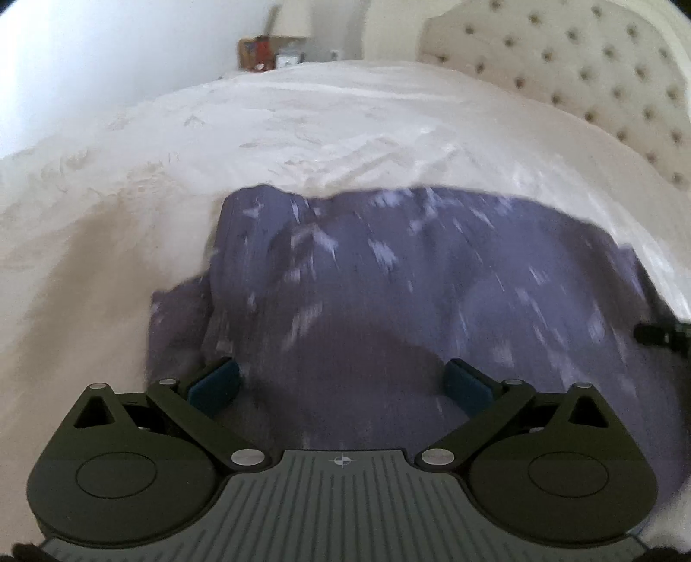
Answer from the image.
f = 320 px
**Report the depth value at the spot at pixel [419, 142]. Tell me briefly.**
Looks like 15.6 inches.

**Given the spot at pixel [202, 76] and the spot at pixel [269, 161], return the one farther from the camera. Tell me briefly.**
The spot at pixel [202, 76] sits farther back.

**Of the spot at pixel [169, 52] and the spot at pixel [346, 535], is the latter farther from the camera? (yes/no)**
No.

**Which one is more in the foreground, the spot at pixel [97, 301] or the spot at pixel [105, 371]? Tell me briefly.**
It's the spot at pixel [105, 371].

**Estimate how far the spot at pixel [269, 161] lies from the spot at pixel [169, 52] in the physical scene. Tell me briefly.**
49.9 inches

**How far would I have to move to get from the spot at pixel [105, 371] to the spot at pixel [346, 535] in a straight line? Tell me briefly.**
I'd say 5.5 inches.

